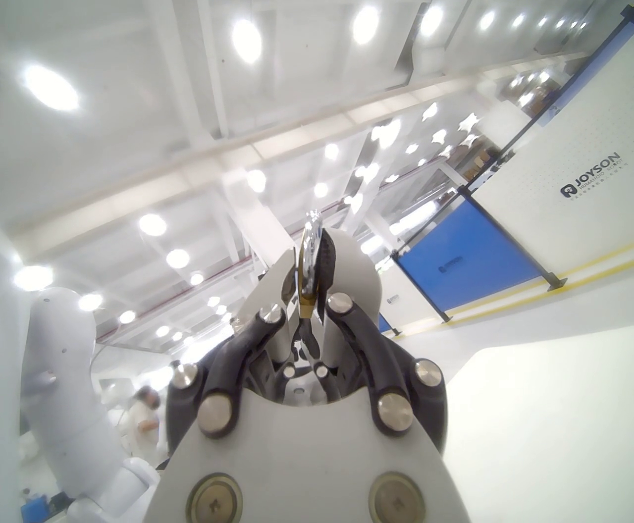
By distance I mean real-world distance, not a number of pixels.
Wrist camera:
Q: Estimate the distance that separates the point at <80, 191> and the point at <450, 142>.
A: 21.9 feet.
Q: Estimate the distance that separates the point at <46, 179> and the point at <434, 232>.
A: 13.2 feet.
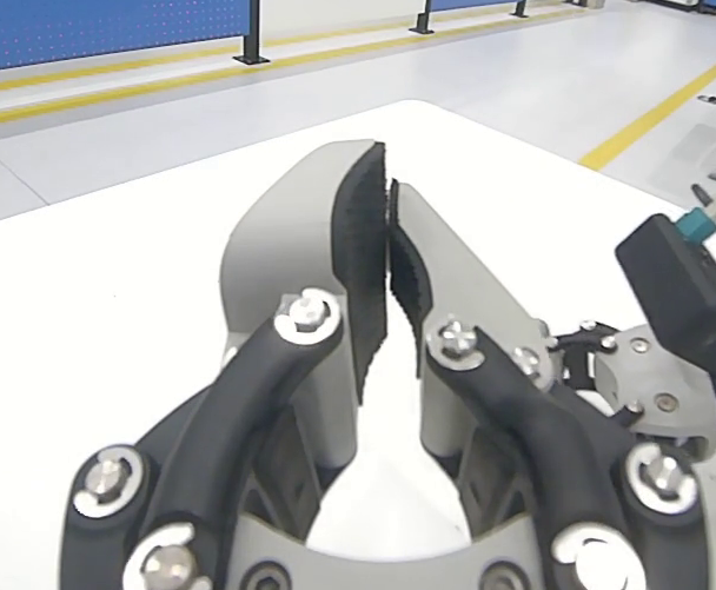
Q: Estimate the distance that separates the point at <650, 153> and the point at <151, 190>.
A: 8.2 feet.
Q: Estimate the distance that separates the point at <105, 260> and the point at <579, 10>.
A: 17.6 feet.
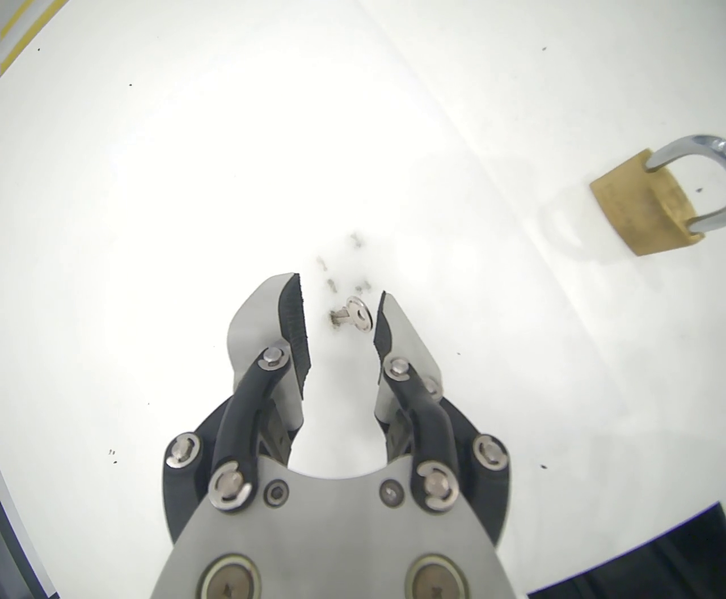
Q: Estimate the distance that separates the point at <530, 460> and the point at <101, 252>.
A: 1.0 feet.
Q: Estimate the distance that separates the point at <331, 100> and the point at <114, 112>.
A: 0.6 feet.
